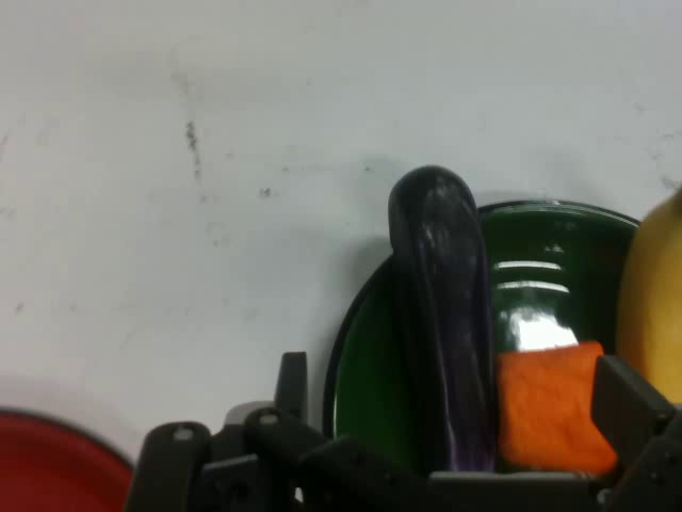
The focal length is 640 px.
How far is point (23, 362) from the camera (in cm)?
35.0
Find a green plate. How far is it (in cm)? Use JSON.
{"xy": [557, 253], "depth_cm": 35.2}
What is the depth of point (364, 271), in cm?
36.7
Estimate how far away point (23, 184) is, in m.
0.389
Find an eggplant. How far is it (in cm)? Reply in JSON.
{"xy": [441, 298], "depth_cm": 29.5}
